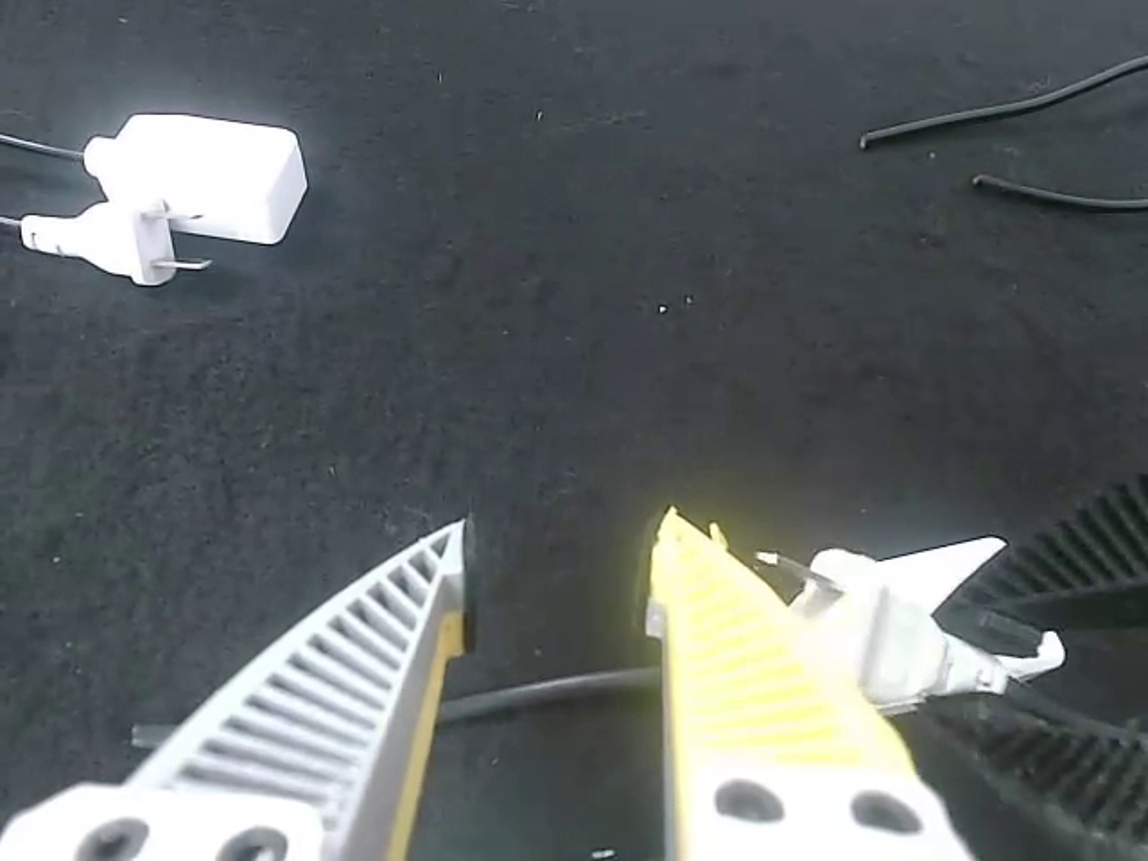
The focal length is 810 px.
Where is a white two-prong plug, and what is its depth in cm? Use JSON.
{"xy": [126, 241], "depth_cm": 21.2}
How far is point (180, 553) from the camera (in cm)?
18.3
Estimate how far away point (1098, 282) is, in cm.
24.7
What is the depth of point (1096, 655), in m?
0.183
